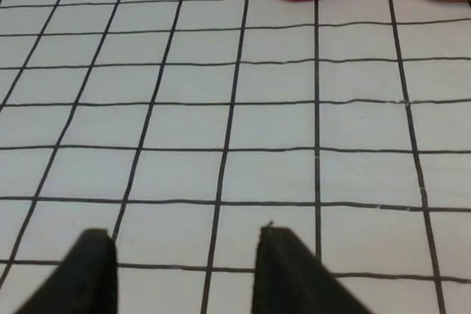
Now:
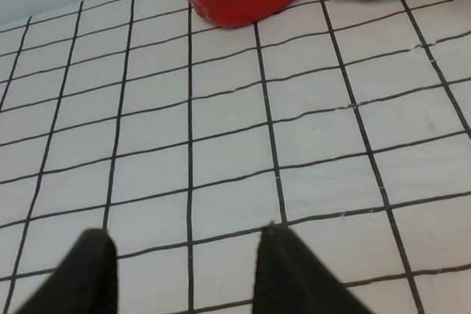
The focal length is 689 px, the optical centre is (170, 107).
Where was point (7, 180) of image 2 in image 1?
[40, 103]
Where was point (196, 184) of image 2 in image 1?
[232, 147]
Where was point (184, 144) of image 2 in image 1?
[226, 105]
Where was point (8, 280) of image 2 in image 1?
[29, 200]
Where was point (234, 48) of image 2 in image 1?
[291, 20]
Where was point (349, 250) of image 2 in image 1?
[380, 243]
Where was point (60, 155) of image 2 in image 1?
[97, 90]
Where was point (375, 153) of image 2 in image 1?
[421, 154]
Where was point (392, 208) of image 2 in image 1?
[430, 211]
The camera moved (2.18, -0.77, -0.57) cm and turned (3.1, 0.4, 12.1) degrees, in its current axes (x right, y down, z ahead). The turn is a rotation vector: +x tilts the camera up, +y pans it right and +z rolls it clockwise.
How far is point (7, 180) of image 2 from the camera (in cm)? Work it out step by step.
Match in image 1: (40, 103)
Lens distortion: small
Without the rotation = (40, 103) rotated by (-3.1, -0.4, -12.1) degrees = (41, 168)
Disparity in x = 41 − 7 = 34 px
Pixels from centre = 41 − 170 = -129 px
Depth = (focal length × move right − pixels from centre × move ahead) ÷ disparity = (689 × 2.18 − (-129) × (-0.57)) ÷ 34 = (1502.02 − 73.53) ÷ 34 = 1428.49 ÷ 34 = 42.0 cm
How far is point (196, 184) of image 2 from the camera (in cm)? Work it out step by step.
Match in image 1: (232, 147)
Lens distortion: small
Without the rotation = (232, 147) rotated by (-3.1, -0.4, -12.1) degrees = (238, 171)
Disparity in x = 238 − 196 = 42 px
Pixels from centre = 238 − 170 = 68 px
Depth = (focal length × move right − pixels from centre × move ahead) ÷ disparity = (689 × 2.18 − 68 × (-0.57)) ÷ 42 = (1502.02 − (-38.76)) ÷ 42 = 1540.78 ÷ 42 = 36.7 cm
